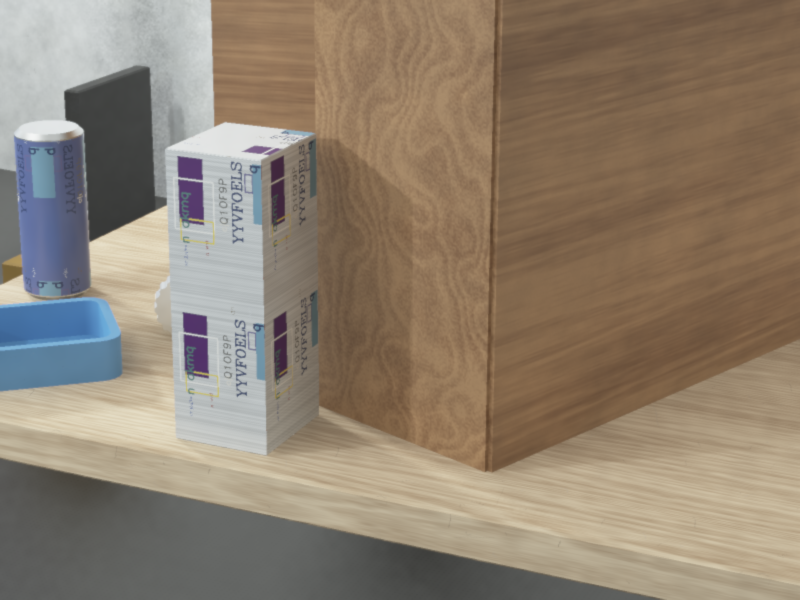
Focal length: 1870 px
From where the camera sits, does point [53, 294] lie nearer than the box at [244, 285]? True or false? False
i need the depth for the can at [53, 209]
Round it. 1.4 metres
Let me know the depth of point [745, 407]. Round it. 1.3 metres
Quick one: how much further out is point [153, 527] than point [455, 369]? Round it. 1.8 metres
Is point [94, 416] further back in the scene than point [141, 535]? True or false? False
what is distance of point [165, 301] to the camera
Round it. 1.4 metres
